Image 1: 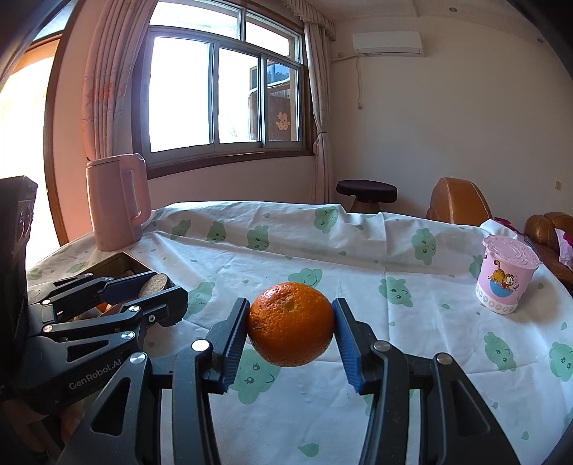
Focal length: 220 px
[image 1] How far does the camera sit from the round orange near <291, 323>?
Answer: Around 9.5 cm.
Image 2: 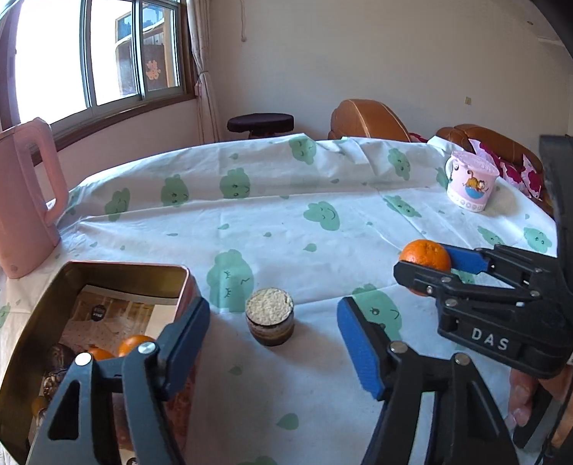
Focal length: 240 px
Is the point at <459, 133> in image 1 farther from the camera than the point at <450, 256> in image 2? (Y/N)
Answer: Y.
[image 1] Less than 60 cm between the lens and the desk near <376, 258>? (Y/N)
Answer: Y.
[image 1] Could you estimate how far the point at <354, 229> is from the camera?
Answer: Around 34.9 cm.
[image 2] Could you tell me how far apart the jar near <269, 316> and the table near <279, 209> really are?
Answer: Around 18.3 cm.
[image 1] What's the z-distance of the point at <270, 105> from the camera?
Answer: Around 175.3 cm.
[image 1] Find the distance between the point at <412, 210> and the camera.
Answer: Around 211.8 cm.
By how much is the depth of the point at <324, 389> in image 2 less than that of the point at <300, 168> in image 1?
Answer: 203.0 cm.
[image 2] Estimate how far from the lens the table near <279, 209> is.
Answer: Around 30.8 cm.
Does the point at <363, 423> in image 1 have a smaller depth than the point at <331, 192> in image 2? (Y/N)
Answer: Y.
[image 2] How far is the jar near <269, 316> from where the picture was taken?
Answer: Around 14.6 cm.
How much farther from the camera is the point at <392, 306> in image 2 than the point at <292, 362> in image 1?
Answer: 8.4 cm.
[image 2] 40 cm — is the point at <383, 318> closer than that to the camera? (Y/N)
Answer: Y.
